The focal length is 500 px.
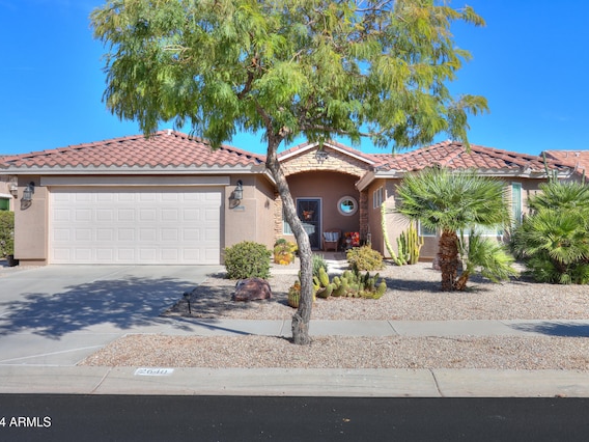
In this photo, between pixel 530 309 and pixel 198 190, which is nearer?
pixel 530 309

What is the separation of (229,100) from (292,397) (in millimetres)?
3201

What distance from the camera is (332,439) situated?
4004mm

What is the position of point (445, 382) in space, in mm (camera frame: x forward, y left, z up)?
(5151, -1580, -1688)

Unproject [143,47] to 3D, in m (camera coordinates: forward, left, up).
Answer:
(5.50, 1.66, 1.91)

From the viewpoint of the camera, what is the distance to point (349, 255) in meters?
14.5

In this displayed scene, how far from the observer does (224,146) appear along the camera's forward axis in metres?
16.5

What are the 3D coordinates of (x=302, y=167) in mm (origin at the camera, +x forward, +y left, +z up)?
(21484, -341, 2311)

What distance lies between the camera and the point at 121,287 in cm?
1114

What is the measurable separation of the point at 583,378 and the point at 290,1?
209 inches

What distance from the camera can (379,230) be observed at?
17855 millimetres

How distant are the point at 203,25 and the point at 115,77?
1.29 m

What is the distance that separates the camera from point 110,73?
5985 millimetres

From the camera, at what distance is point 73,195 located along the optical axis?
51.0 feet

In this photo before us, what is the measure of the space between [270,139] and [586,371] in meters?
4.66

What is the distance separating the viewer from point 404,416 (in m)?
4.44

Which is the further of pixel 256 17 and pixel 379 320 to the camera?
pixel 379 320

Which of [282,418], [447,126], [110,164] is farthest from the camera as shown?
[110,164]

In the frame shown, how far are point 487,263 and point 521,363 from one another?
5.16 m

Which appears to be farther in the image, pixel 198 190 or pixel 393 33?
pixel 198 190

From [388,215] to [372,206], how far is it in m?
3.21

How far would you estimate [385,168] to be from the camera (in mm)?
16014

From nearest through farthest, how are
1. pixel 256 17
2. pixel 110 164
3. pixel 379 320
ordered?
pixel 256 17 → pixel 379 320 → pixel 110 164
